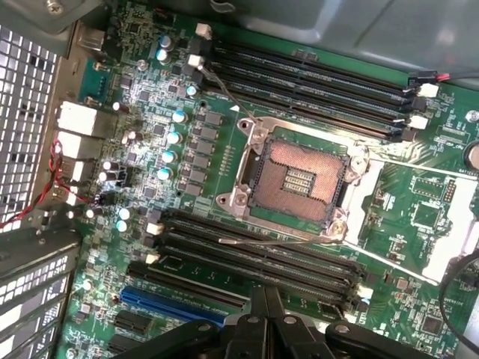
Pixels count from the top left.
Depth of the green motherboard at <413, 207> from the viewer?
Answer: 20.4 centimeters, roughly.
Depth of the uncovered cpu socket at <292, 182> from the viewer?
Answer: 20.9 centimeters, roughly.
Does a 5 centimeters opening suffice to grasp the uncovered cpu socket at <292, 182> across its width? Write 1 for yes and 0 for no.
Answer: 0
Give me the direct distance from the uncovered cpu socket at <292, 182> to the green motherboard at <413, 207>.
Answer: 8.6 centimeters or so.
